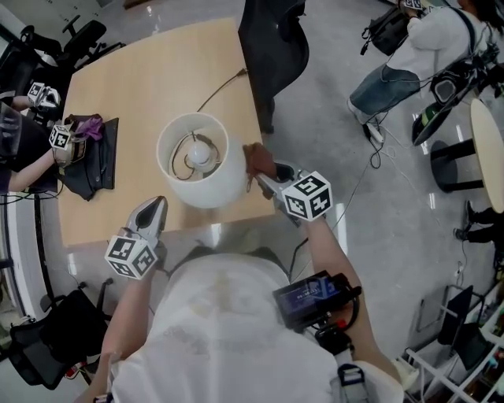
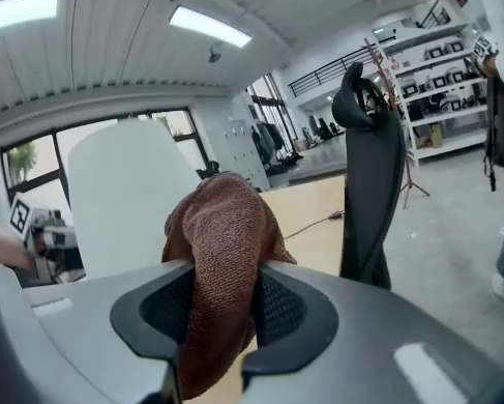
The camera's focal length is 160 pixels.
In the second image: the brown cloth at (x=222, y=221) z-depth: 7 cm.
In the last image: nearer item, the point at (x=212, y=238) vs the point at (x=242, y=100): The point at (x=212, y=238).
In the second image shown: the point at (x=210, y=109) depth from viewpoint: 302 cm.
